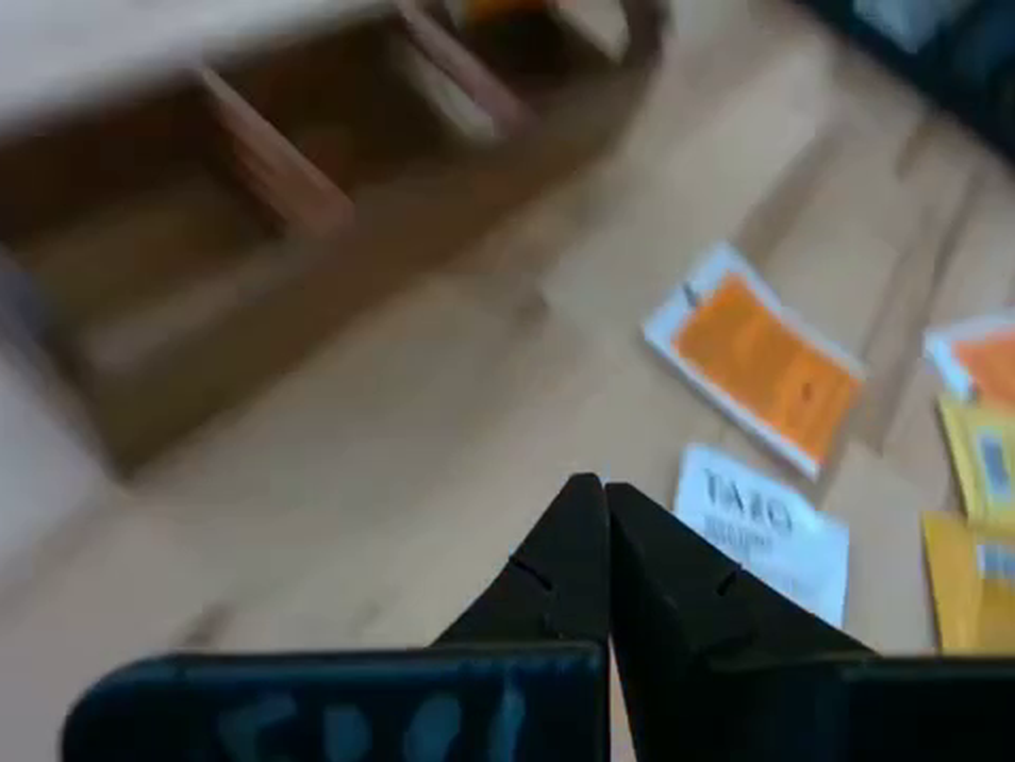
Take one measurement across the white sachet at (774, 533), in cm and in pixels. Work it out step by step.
Actual size: about 7.0 cm
Opposite edges: (680, 471), (847, 581)
Size in the image = sqrt((847 - 680)^2 + (581 - 471)^2) = 200 px
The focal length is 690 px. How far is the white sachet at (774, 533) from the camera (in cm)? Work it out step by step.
Depth = focal length * actual size / size in the image = 690 * 7.0 / 200 = 24.1 cm
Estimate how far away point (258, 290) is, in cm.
17.1
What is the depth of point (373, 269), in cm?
21.2
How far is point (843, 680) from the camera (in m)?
0.038
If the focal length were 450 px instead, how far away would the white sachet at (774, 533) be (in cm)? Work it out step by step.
Depth = focal length * actual size / size in the image = 450 * 7.0 / 200 = 15.8 cm
